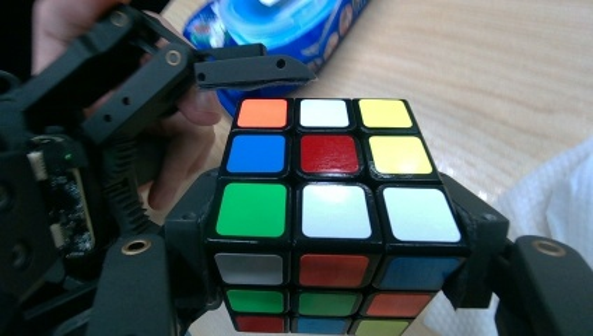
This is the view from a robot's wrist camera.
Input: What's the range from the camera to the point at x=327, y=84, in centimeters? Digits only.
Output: 25
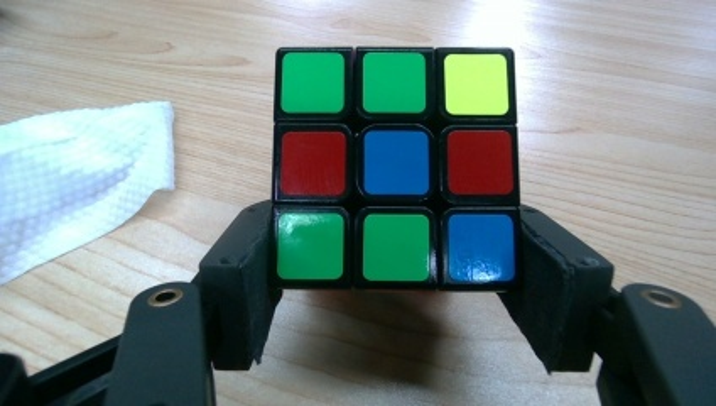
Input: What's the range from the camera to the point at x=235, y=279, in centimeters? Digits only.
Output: 7
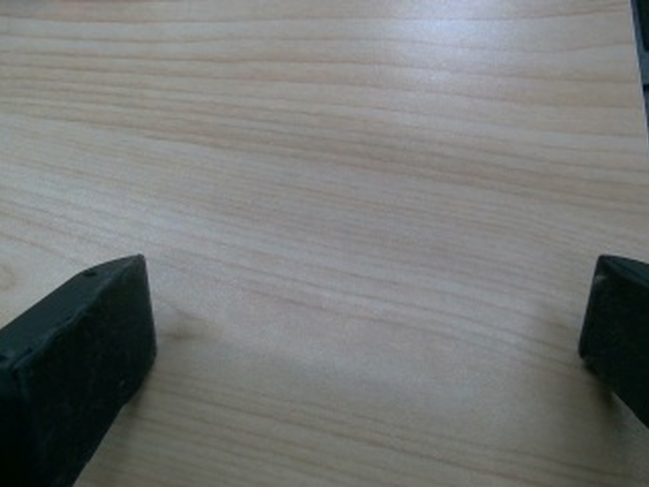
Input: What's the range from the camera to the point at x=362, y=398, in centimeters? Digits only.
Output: 9
